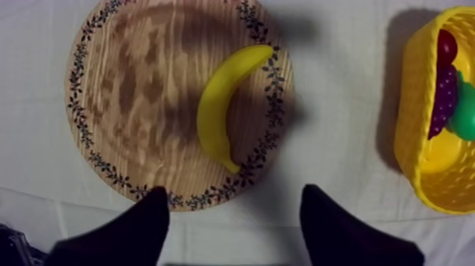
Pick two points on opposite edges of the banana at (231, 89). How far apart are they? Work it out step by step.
Physical span: about 12.7 cm
Opposite edges: (212, 159), (244, 47)
Span in pixels = sqrt((244 - 212)^2 + (159 - 47)^2) = 116 px
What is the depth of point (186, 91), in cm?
32.0
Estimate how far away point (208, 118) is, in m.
0.291
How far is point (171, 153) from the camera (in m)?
0.336
